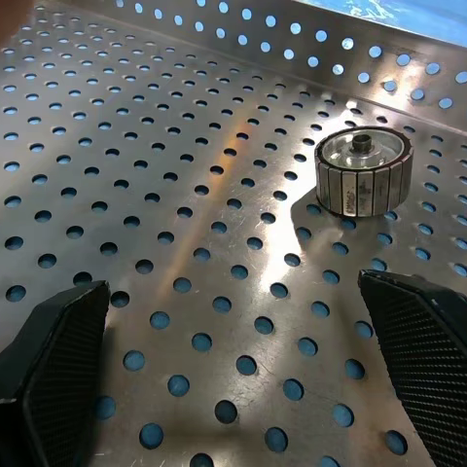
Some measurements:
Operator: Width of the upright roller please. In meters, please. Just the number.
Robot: 0.035
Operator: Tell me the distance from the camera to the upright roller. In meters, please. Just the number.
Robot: 0.140
